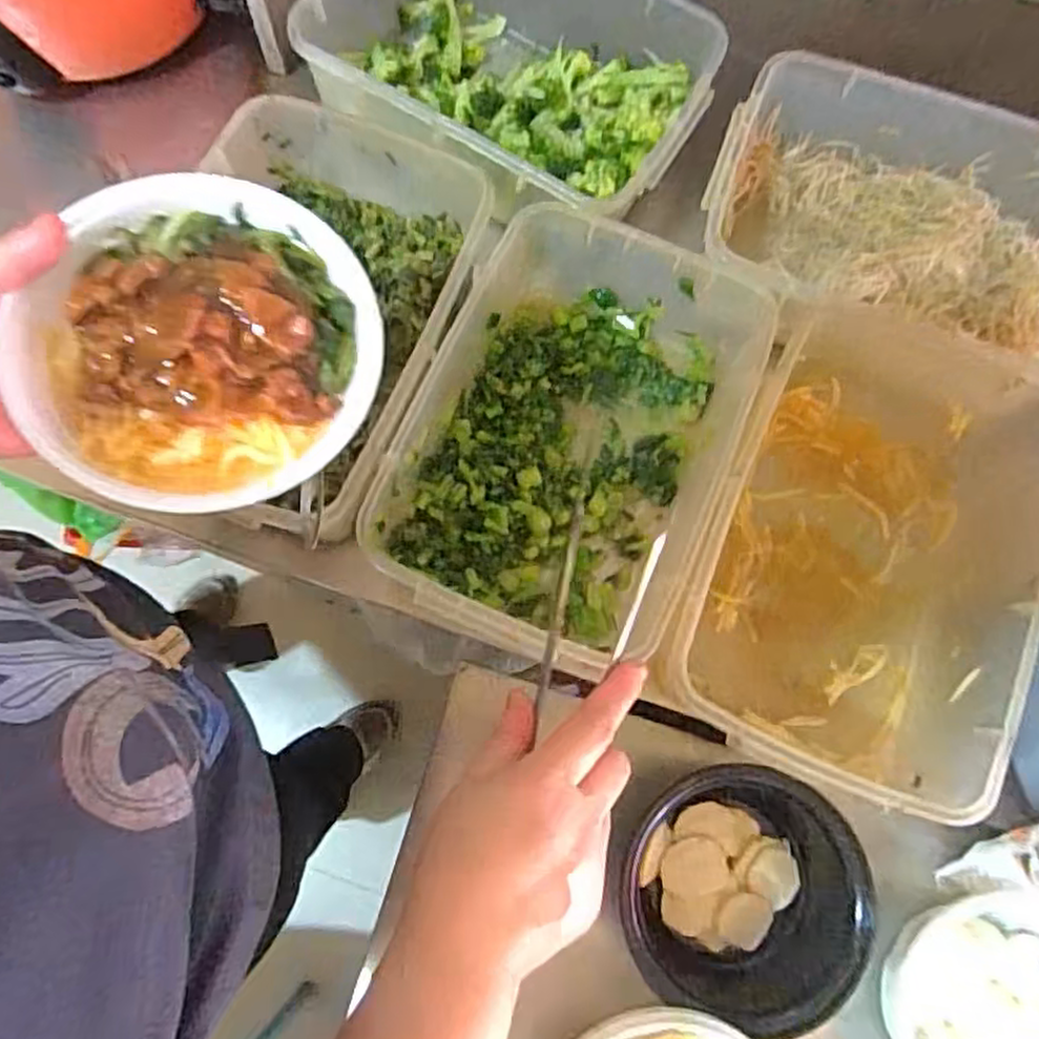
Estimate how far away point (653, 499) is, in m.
0.494
